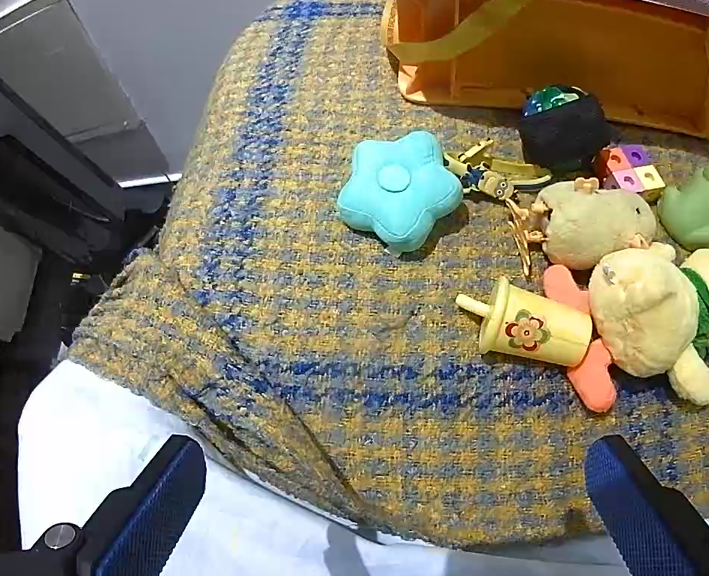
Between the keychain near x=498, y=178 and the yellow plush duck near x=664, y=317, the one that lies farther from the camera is the keychain.
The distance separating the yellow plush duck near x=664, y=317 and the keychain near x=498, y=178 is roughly 14.0 cm.
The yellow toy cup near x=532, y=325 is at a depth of 22.0 cm.
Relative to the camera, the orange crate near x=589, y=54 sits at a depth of 26.6 cm.
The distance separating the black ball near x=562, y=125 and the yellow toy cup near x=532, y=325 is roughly 13.3 cm.
